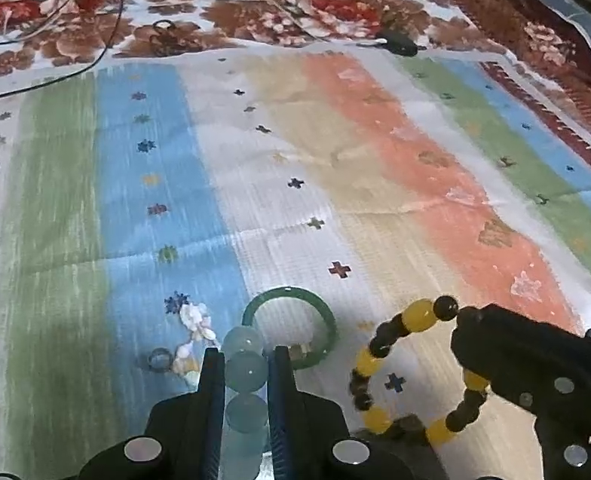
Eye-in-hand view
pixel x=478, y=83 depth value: 78 cm
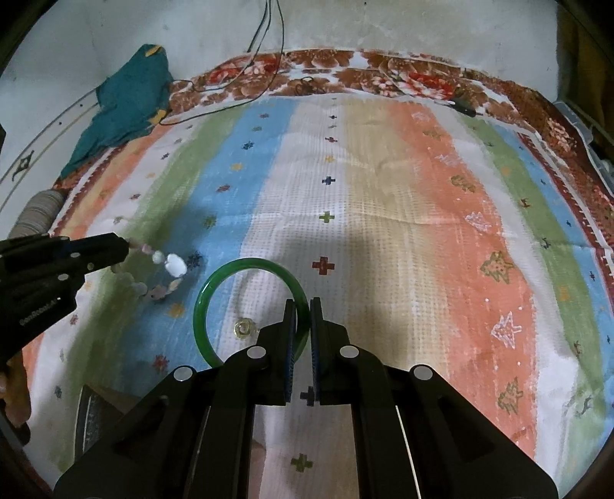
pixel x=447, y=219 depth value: 23 cm
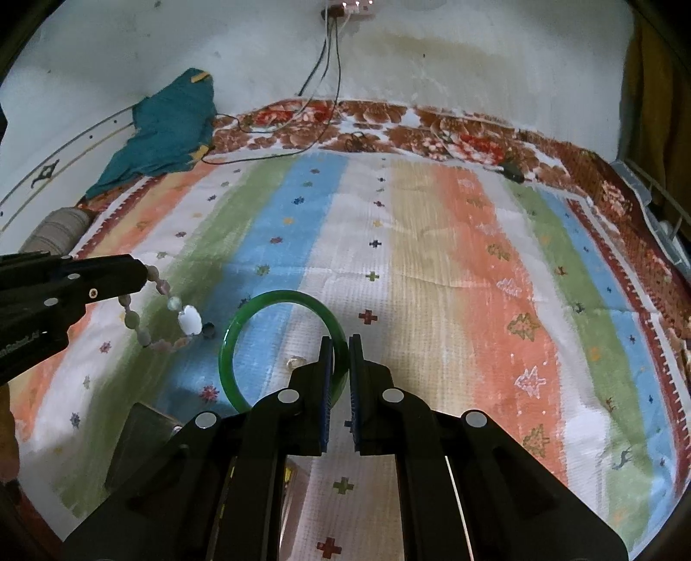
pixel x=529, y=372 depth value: 23 cm
